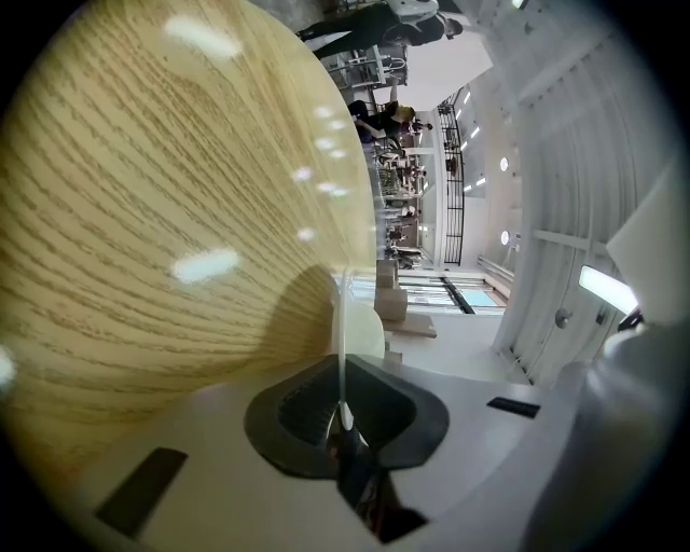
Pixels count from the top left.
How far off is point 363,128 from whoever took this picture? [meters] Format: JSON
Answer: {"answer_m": 1.573}
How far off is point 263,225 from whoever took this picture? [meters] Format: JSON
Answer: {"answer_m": 0.079}
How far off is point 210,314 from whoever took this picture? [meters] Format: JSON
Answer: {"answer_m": 0.056}
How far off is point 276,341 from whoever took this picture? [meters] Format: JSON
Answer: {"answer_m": 0.095}
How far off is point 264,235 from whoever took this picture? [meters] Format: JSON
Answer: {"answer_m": 0.081}
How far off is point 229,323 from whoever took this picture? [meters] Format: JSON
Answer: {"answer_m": 0.064}
